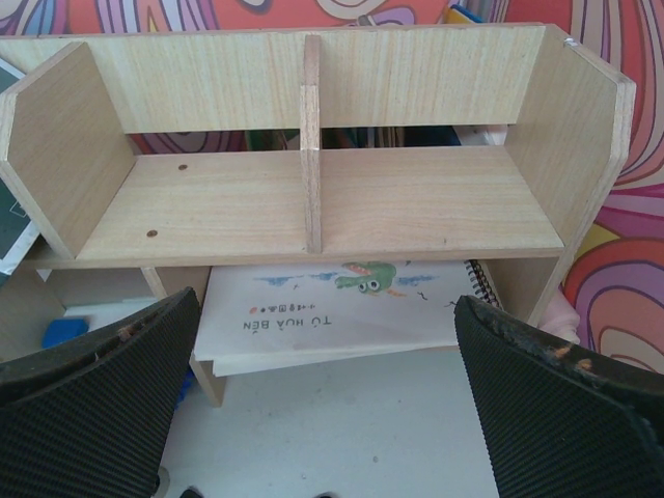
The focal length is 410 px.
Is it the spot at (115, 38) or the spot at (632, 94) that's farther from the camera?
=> spot at (115, 38)
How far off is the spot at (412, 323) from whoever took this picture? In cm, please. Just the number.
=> 39.4
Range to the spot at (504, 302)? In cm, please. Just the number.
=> 41.6
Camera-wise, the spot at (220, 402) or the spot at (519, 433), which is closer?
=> spot at (519, 433)
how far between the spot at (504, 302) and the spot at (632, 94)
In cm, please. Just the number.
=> 22.7
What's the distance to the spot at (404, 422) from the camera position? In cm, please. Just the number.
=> 46.4
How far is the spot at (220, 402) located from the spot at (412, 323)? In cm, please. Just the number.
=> 24.8
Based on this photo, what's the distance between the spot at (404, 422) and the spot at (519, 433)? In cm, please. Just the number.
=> 39.5
